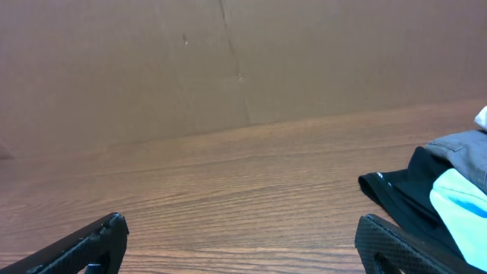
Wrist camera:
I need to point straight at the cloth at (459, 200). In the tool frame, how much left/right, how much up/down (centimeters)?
You'd move 24.1 cm to the right and 10.6 cm down.

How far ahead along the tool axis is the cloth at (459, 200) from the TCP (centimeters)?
14.7 cm forward.

